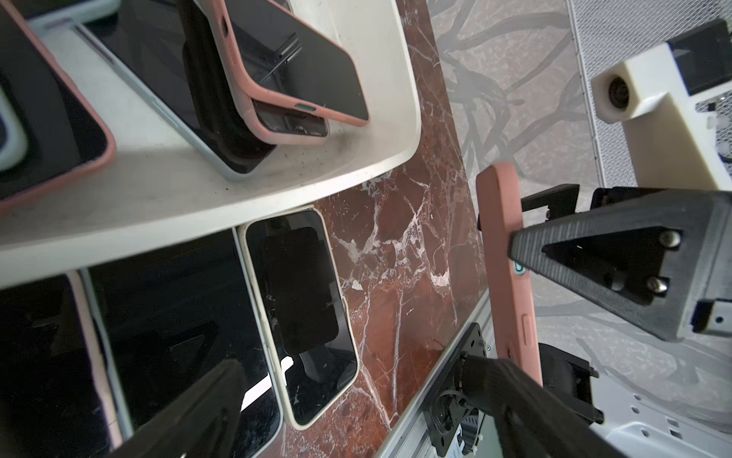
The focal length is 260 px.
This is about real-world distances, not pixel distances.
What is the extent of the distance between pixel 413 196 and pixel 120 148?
31.5cm

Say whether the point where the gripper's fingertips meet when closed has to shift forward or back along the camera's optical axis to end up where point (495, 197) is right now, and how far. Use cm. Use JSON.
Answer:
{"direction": "forward", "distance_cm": 5.6}

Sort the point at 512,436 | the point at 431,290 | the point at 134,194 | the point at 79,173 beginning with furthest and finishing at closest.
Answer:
the point at 431,290, the point at 134,194, the point at 79,173, the point at 512,436

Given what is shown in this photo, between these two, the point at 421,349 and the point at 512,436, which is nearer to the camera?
the point at 512,436

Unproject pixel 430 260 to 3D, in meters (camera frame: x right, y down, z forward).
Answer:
(0.099, 0.047, 0.385)

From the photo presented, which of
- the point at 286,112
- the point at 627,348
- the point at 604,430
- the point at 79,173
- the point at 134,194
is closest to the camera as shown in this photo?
the point at 79,173

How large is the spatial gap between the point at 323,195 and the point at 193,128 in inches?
3.74

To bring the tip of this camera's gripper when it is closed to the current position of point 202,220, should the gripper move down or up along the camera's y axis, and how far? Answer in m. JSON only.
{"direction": "up", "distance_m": 0.053}

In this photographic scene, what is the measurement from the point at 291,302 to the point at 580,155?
22.90 inches

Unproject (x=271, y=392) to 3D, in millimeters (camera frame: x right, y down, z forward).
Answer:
(-64, 107, 178)

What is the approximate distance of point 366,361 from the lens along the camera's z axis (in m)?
0.261

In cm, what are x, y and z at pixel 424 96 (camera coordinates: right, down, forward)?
(10.6, -21.8, 45.6)

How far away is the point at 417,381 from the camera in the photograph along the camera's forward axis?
31.5 cm

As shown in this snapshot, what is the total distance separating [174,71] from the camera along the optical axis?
158 mm

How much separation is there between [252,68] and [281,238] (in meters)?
0.108

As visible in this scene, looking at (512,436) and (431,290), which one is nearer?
(512,436)

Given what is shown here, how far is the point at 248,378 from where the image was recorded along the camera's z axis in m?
0.168

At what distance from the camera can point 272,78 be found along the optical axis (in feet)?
0.556

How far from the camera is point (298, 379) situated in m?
0.193

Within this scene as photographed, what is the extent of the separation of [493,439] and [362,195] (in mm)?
462

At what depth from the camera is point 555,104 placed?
49.6cm

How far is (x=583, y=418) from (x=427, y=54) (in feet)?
1.826

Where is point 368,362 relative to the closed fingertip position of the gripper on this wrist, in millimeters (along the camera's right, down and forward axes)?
(4, 78, 166)

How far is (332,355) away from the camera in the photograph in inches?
8.61

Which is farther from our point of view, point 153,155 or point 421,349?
point 421,349

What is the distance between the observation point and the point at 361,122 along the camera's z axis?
0.260 metres

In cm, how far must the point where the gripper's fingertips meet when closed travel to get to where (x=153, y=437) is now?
6.1
